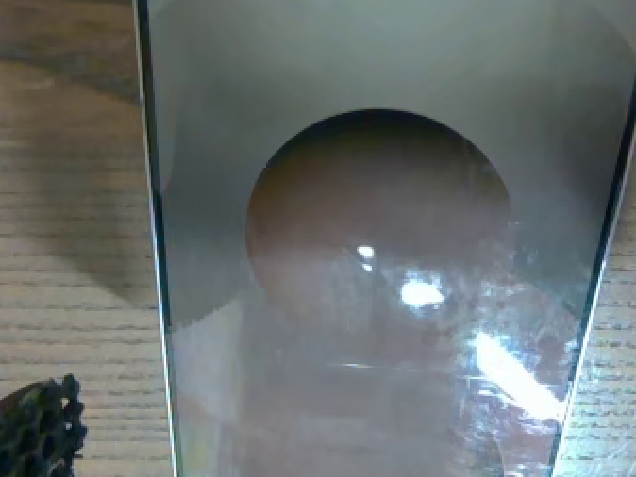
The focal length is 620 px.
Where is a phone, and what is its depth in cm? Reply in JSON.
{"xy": [397, 53], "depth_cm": 9.9}
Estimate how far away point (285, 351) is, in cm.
11.8
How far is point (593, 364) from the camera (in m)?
0.126
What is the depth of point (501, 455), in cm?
12.8
